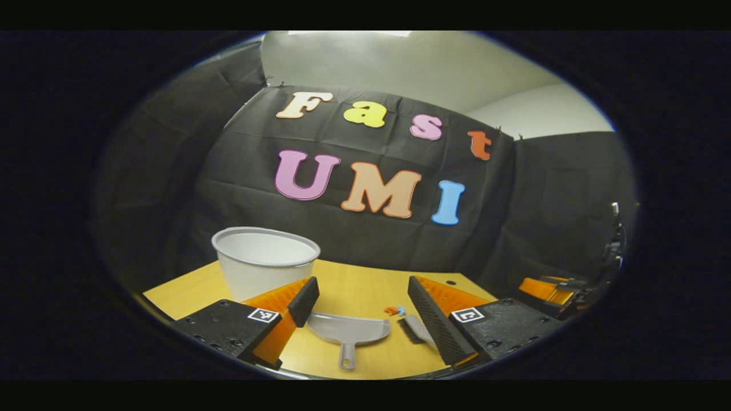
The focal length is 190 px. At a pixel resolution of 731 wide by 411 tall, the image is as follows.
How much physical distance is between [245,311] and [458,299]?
0.112 metres

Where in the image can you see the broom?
[416,329]

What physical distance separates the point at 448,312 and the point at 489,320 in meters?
0.027

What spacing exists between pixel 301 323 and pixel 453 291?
0.096 m

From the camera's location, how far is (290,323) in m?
0.072

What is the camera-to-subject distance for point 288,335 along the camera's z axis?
6.6 centimetres

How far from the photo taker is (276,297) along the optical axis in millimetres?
85

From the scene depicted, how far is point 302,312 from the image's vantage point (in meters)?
0.091

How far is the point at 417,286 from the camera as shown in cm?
10.9

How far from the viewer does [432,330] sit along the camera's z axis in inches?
2.83

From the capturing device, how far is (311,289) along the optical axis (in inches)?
4.64

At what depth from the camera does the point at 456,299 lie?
0.264 ft

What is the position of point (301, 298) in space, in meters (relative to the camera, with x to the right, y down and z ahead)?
(-0.040, 0.064, 0.094)

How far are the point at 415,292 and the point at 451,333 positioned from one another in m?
0.062

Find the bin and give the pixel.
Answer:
(266, 268)

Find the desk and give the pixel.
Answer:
[354, 285]

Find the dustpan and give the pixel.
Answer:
(348,331)

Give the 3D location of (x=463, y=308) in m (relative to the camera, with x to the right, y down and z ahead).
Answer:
(0.051, 0.060, 0.070)
